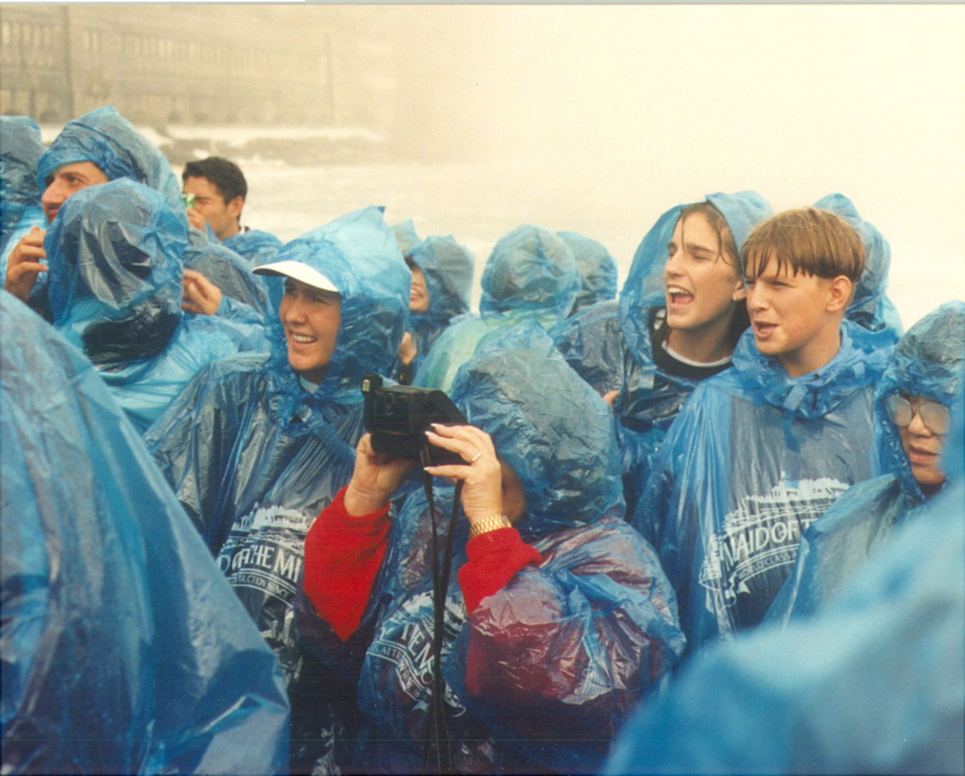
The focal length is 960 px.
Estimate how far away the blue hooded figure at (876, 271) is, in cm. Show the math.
Edge pixels: (840, 193), (879, 331)
Real span: about 32.4 cm
Span in pixels = sqrt((879 - 840)^2 + (331 - 193)^2) = 143 px
Depth = focal length * real span / span in pixels = 960 * 32.4 / 143 = 217.5 cm
